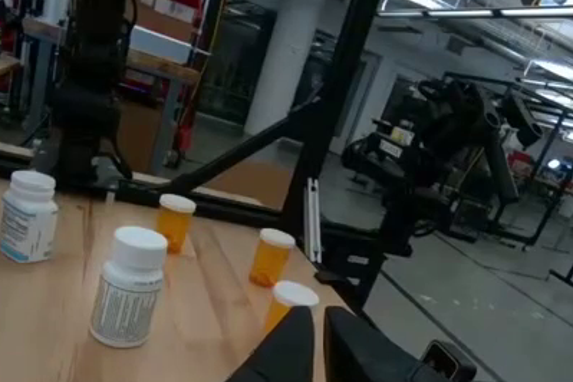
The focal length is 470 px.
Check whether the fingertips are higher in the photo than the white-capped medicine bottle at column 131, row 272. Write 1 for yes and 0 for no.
0

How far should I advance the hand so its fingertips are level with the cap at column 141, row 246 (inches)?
About 9.9 in

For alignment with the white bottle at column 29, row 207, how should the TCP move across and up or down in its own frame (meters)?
0.255 m to the left and 0.059 m down

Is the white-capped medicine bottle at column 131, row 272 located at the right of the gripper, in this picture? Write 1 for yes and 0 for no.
0

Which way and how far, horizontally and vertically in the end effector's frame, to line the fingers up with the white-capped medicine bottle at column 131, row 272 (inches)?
5.1 in to the left and 3.5 in down

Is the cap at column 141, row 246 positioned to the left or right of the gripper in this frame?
Left

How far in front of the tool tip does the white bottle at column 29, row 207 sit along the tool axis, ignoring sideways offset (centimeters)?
About 33.8 cm

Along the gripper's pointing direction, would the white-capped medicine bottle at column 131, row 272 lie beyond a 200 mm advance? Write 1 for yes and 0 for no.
1

